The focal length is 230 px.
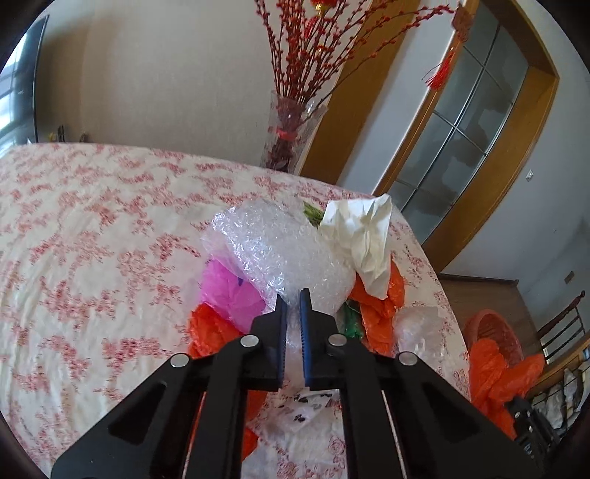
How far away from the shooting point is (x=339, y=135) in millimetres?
781

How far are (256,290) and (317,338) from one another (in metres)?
0.106

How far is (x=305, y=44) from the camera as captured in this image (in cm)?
30.2

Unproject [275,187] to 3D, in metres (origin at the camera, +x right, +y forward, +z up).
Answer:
(-0.033, 0.395, 0.092)

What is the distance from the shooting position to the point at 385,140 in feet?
2.672

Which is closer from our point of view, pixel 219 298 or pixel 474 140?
pixel 219 298

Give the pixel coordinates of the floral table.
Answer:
[92,240]

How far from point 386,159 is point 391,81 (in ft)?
1.131

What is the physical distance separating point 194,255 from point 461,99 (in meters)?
1.542

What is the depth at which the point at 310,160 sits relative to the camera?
0.852 metres

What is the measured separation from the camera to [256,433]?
0.434 ft

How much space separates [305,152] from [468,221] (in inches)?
53.29

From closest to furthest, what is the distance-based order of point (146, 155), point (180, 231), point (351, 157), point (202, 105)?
1. point (180, 231)
2. point (146, 155)
3. point (202, 105)
4. point (351, 157)

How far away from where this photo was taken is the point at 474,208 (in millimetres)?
1279

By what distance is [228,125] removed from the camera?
0.729m

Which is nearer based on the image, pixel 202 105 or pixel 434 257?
pixel 202 105

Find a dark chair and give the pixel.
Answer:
[564,332]

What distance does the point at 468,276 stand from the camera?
1801 mm

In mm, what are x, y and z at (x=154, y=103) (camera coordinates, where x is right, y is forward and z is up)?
(-513, 607, 499)
